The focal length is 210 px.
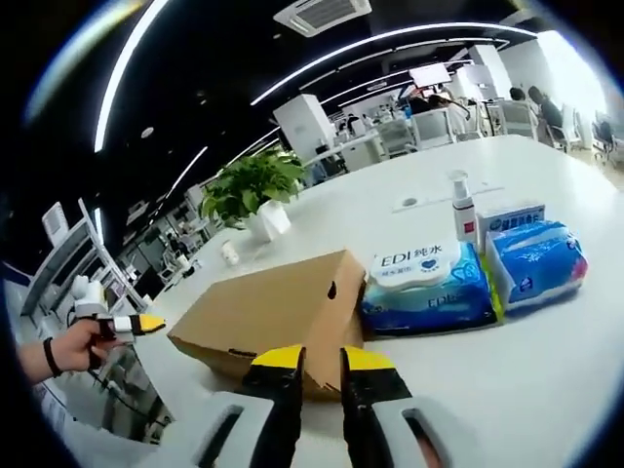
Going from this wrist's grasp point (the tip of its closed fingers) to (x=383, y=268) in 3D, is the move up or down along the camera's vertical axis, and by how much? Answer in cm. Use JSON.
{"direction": "up", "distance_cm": 3.6}

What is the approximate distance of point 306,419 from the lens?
170 mm

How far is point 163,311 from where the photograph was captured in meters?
0.727

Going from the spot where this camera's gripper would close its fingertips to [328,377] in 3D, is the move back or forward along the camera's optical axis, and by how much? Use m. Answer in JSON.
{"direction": "forward", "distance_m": 0.019}

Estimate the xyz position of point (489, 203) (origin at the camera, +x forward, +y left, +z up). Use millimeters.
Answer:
(304, -335, 96)

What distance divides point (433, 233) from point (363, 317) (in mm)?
212

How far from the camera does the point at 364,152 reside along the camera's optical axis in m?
2.869

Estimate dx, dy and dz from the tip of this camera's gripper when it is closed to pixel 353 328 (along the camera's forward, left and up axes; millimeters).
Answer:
(82, -22, -27)

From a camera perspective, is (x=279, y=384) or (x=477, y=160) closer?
(x=279, y=384)

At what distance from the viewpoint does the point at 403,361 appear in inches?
7.28

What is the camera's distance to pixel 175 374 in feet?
1.048

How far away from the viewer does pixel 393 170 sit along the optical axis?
75.7 centimetres

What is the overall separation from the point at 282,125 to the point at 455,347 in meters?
5.919

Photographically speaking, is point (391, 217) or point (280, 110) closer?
point (391, 217)

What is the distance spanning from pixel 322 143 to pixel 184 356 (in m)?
5.459

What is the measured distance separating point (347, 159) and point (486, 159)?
2814mm

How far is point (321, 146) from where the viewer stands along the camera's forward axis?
4.882m

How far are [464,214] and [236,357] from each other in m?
0.303

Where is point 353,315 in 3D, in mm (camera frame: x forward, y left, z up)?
(214, -33, -69)

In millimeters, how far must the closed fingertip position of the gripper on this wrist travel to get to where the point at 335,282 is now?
79

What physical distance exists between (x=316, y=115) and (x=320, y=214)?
5175mm

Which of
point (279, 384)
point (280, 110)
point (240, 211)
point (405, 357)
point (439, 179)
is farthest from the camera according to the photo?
point (280, 110)

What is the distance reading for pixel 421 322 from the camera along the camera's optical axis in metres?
0.193

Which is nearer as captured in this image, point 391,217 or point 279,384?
point 279,384

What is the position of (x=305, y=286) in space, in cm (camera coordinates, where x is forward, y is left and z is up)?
(20.6, 1.7, -3.5)

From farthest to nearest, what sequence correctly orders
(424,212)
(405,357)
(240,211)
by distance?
(240,211) → (424,212) → (405,357)

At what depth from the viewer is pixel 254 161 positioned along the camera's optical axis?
1.929 ft
